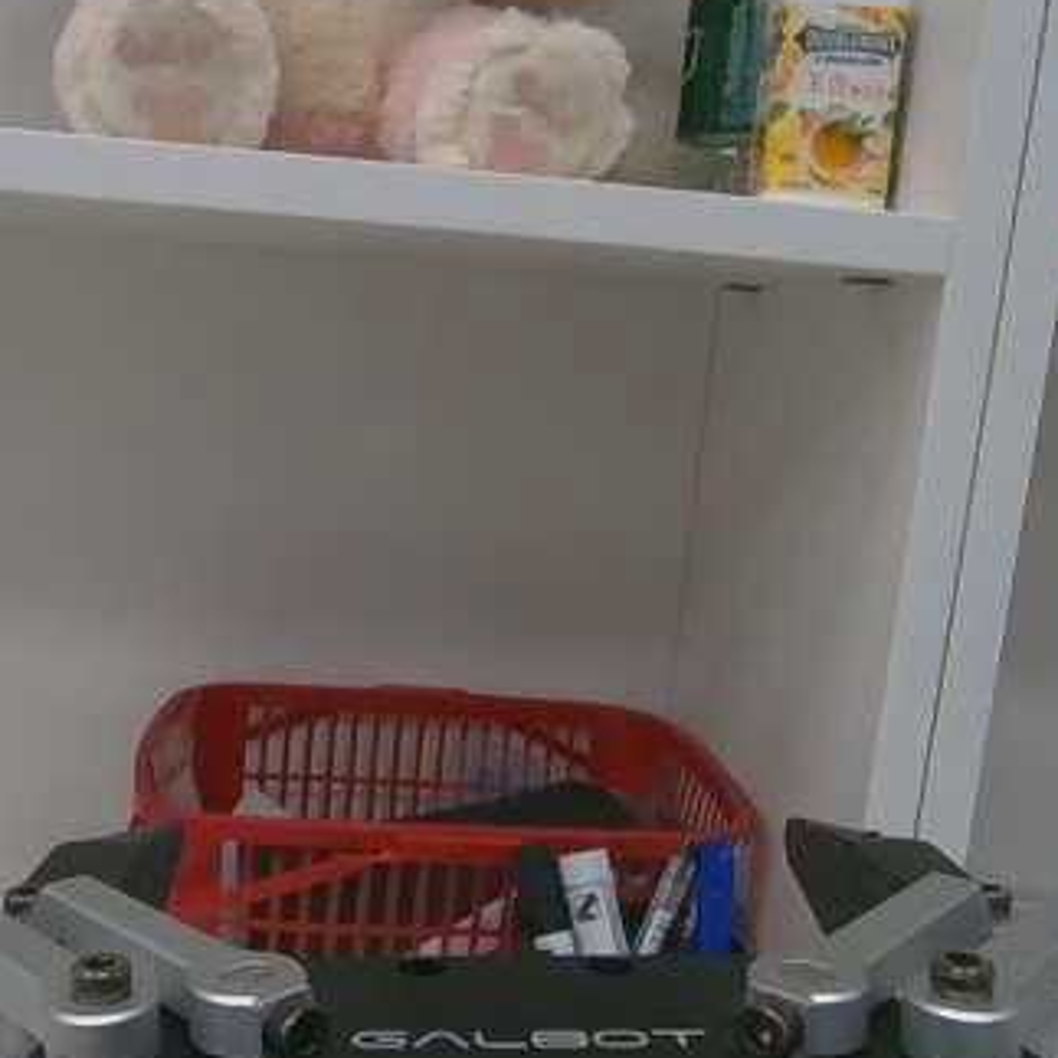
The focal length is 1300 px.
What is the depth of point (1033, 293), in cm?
40.3
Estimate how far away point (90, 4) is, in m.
0.41
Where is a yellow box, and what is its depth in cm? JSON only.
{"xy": [843, 24], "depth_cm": 42.7}
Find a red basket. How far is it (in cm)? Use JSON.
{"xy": [332, 876], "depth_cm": 47.6}
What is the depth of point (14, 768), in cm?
65.0
